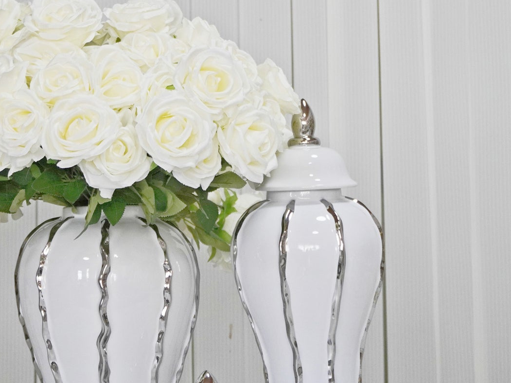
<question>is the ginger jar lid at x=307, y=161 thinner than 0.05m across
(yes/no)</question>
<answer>No</answer>
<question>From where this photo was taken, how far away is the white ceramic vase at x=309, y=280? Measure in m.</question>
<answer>1.30</answer>
